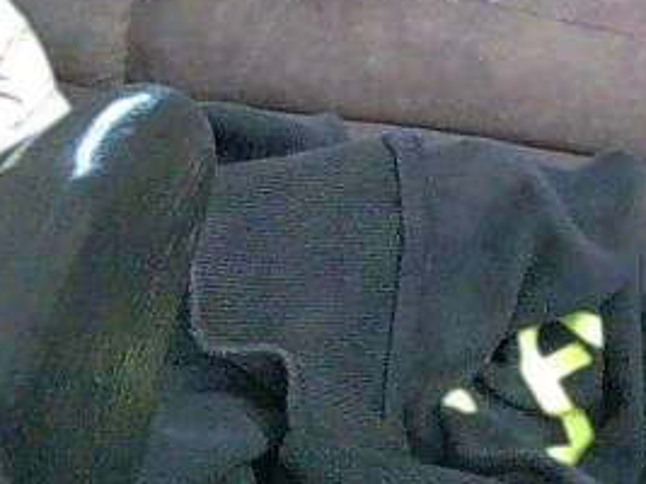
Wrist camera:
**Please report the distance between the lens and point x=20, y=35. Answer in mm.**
approximately 685 millimeters

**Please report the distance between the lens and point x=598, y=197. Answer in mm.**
approximately 299 millimeters

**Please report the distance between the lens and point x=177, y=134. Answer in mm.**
approximately 90 millimeters

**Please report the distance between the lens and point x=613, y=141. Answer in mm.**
approximately 912 millimeters

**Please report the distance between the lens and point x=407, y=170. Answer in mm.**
approximately 280 millimeters

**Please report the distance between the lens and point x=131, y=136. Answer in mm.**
approximately 84 millimeters

